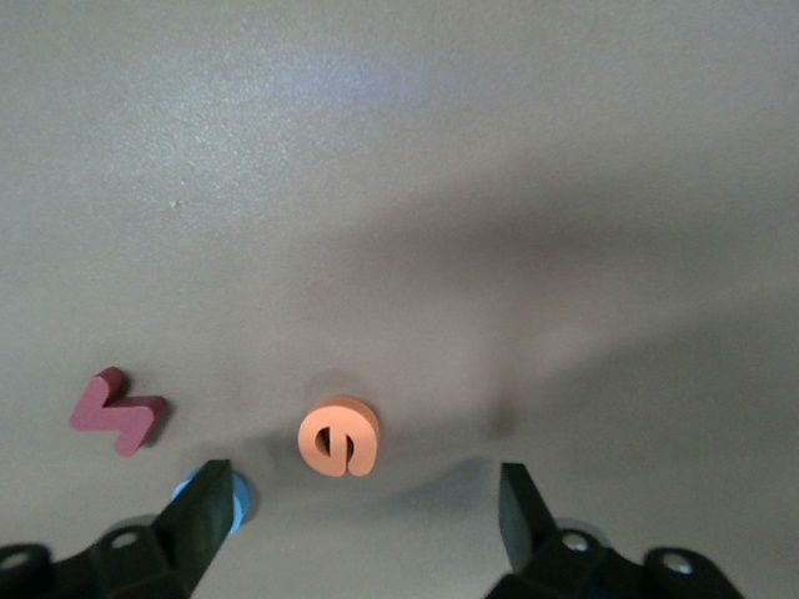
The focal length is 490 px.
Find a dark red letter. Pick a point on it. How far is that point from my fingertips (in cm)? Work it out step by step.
Where the fingertips would meet: at (370, 477), depth ~ 16.4 cm
Dark red letter: at (116, 412), depth ~ 15.7 cm
Forward = object depth - fingertip depth = 15.7 - 16.4 = -0.7 cm
Right of the fingertips ~ -8.3 cm
Down from the fingertips ~ -2.3 cm
Total distance = sqrt(forward**2 + right**2 + down**2) = sqrt((-0.7)**2 + (-8.3)**2 + (-2.3)**2) = 8.6 cm
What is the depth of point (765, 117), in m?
0.131
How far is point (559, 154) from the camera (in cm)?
13.7
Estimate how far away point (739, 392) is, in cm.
15.0
